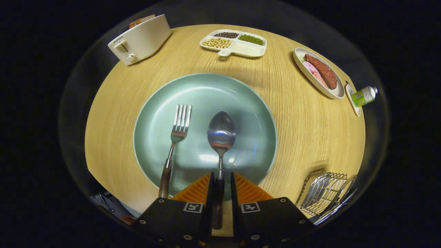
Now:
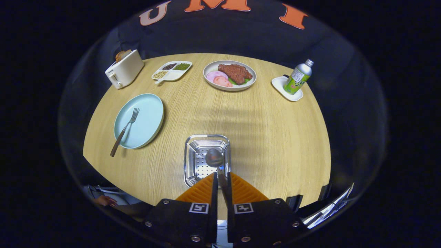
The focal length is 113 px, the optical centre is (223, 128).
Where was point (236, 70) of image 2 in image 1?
[326, 69]
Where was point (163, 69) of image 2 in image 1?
[217, 36]
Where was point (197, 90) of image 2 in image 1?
[297, 86]
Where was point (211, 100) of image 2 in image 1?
[316, 107]
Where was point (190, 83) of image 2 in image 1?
[280, 69]
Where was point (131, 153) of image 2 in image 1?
hidden
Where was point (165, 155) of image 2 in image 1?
hidden
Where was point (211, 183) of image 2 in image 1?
on the gripper
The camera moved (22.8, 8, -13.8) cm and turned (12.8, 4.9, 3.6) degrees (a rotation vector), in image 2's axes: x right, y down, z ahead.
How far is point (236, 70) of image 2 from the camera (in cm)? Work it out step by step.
Same point in image 1: (326, 69)
Lens distortion: too large to triangulate
Depth ≈ 37.0 cm
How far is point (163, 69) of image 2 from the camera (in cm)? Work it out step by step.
Same point in image 1: (217, 36)
Lens distortion: too large to triangulate
Depth ≈ 40.6 cm
